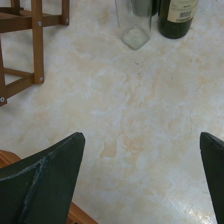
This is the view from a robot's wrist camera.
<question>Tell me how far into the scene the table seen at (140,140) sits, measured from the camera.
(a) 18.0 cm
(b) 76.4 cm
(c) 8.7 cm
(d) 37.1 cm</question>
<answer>(d) 37.1 cm</answer>
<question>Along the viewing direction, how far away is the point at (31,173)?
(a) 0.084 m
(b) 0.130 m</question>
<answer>(a) 0.084 m</answer>
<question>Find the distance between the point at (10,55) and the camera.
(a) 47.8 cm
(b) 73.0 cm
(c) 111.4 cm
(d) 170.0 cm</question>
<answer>(a) 47.8 cm</answer>
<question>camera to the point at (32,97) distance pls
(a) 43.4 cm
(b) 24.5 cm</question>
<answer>(a) 43.4 cm</answer>
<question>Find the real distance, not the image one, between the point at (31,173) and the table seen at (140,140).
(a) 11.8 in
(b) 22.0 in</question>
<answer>(a) 11.8 in</answer>
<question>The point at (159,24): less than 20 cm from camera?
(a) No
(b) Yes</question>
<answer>(a) No</answer>
